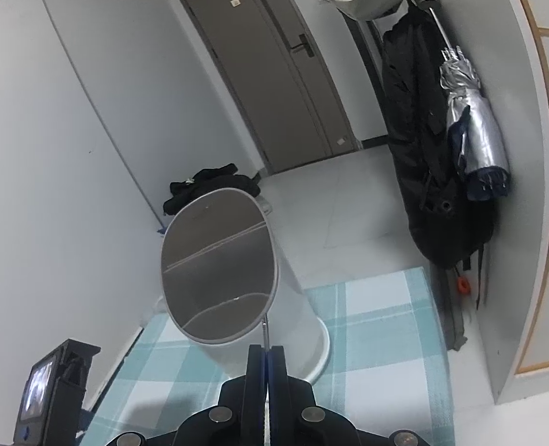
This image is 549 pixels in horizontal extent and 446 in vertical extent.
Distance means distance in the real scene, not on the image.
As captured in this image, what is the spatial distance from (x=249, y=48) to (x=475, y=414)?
2.683 meters

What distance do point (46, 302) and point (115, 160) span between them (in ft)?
2.432

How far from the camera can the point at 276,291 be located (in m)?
0.211

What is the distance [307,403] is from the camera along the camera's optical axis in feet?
0.259

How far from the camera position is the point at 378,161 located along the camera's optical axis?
1993 millimetres

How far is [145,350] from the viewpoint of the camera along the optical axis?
0.401m

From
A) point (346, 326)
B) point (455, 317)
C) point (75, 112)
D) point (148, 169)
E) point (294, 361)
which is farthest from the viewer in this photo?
point (148, 169)

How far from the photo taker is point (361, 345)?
0.268 metres

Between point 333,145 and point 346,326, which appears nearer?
point 346,326

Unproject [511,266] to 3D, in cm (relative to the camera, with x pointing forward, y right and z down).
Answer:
(37.8, 39.8, 5.1)

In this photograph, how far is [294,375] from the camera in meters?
0.239

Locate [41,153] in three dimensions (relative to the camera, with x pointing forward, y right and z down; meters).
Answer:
(0.895, -0.912, -0.330)

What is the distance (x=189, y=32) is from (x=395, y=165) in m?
2.522

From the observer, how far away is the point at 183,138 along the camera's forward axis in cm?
182.2

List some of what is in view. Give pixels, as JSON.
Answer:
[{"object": "thin metal handle", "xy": [268, 330]}]

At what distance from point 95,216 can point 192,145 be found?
0.962 m

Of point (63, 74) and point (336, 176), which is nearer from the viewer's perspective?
point (63, 74)

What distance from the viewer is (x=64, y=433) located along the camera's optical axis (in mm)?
113
